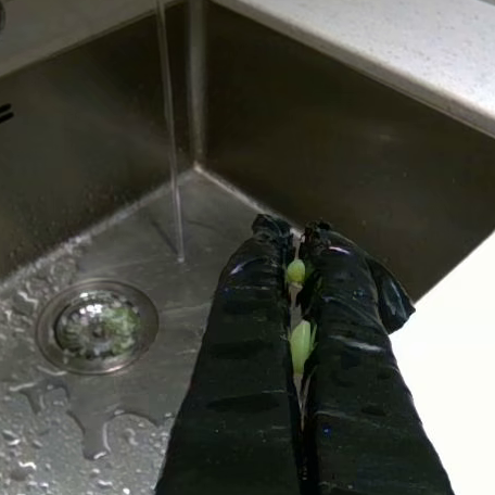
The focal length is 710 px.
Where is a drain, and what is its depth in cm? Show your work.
Pixel: (94, 329)
Edges: (36, 327), (156, 327)
Size in pixels = 156 − 36 = 120 px
True size ≈ 11.3 cm
Distance = focal length × true size / size in pixels = 710 × 11.3 / 120 = 66.9 cm
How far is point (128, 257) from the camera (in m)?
0.725
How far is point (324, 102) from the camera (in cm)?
64.2
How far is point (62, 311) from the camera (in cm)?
67.8
